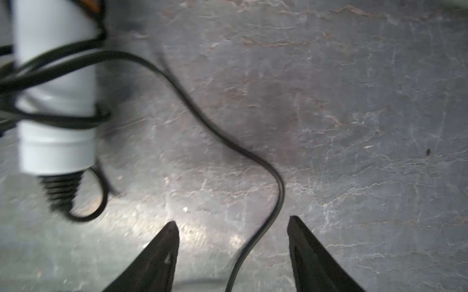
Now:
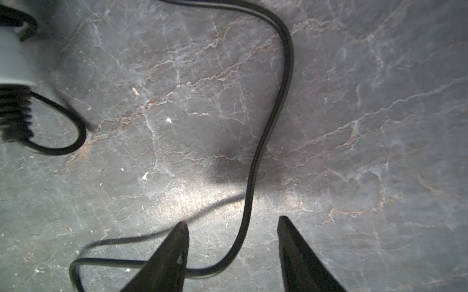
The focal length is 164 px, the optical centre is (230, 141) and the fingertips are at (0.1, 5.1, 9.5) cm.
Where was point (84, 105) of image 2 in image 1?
[116, 173]
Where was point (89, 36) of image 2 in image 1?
[146, 129]
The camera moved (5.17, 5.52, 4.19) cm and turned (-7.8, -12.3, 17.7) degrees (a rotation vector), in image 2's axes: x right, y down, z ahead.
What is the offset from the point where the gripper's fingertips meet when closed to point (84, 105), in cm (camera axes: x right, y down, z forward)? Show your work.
In image 1: (116, 173)
Lens distortion: small
Without the rotation = (116, 173) rotated by (7.8, 12.3, -17.7) degrees = (173, 172)
Disparity in x = 173 − 84 = 89 px
Pixels from centre = 173 − 230 = -57 px
Depth = (focal length × move right − pixels from centre × move ahead) / disparity = (164 × 5.17 − (-57) × 4.19) / 89 = (847.88 − (-238.83)) / 89 = 1086.71 / 89 = 12.2 cm
Right of the camera ≈ -10.9 cm
Down from the camera ≈ -2.5 cm
From the fingertips = (right, down, depth) − fingertips = (-10.9, -2.5, 12.2) − (0.1, 5.1, 9.5) = (-11.0, -7.6, 2.7) cm
Between the fingers? no
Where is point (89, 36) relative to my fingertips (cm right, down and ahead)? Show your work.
In image 1: (146, 129)
Lens distortion: small
Without the rotation = (146, 129) rotated by (7.8, 12.3, -17.7) degrees = (183, 128)
Disparity in x = 183 − 89 = 94 px
Pixels from centre = 183 − 230 = -47 px
Depth = (focal length × move right − pixels from centre × move ahead) / disparity = (164 × 5.17 − (-47) × 4.19) / 94 = (847.88 − (-196.93)) / 94 = 1044.81 / 94 = 11.1 cm
Right of the camera ≈ -9.6 cm
Down from the camera ≈ -6.7 cm
From the fingertips = (right, down, depth) − fingertips = (-9.6, -6.7, 11.1) − (0.1, 5.1, 9.5) = (-9.7, -11.8, 1.6) cm
Between the fingers? no
